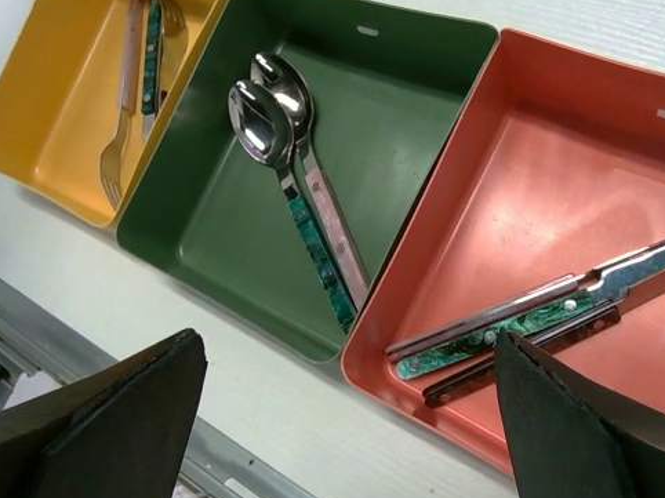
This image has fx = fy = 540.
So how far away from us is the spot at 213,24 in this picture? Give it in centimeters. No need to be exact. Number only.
37
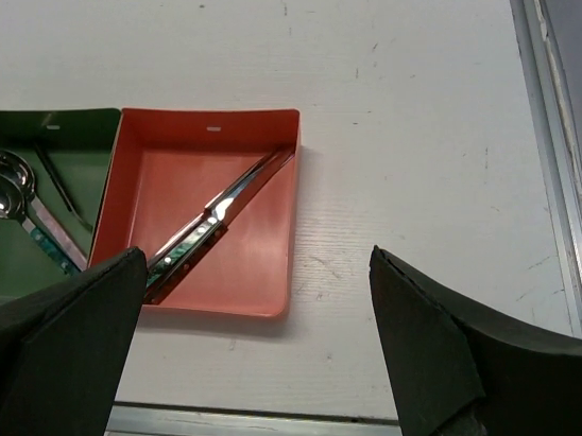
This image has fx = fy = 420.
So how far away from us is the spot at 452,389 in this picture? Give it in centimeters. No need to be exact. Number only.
8
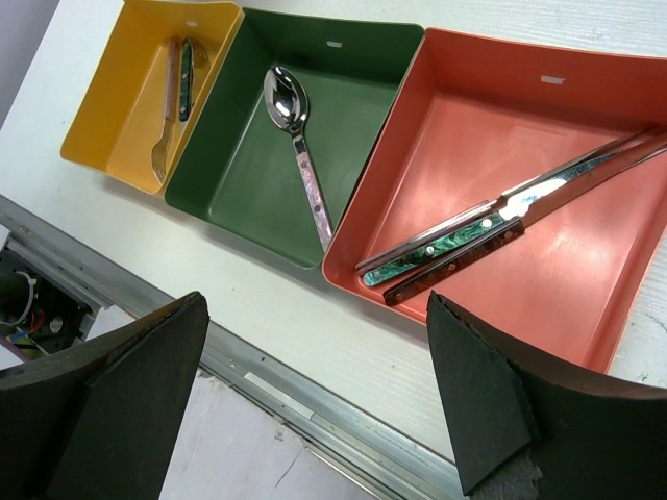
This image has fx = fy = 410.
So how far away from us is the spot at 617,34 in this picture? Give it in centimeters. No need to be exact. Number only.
30
